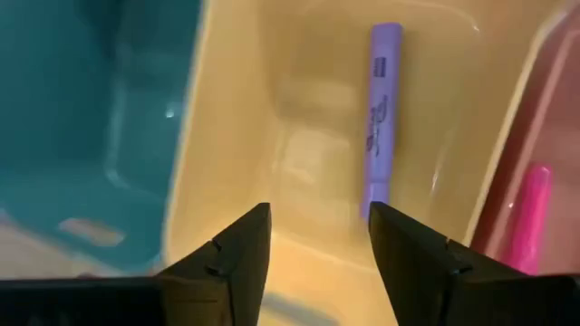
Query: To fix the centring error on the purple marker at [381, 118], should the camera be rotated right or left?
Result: right
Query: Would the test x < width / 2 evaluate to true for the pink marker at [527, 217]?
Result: no
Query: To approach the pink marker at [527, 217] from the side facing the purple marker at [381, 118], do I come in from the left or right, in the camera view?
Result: left
